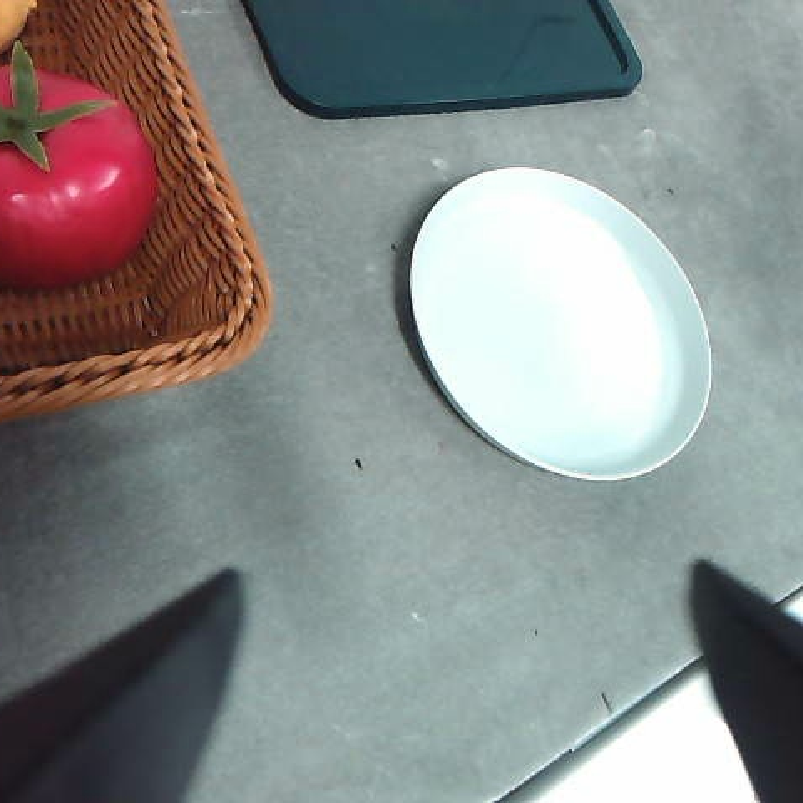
gripper-frame in-plane gripper move to the tomato ... Left 14.8 cm and up 3.8 cm.
the plate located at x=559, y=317 separation from fingertips ... 31.7 cm.
the basket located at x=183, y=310 L-R distance from jaws ... Left 11.7 cm.
the basket z-depth ... 30.9 cm.
the tomato approach depth from fingertips ... 15.2 cm.
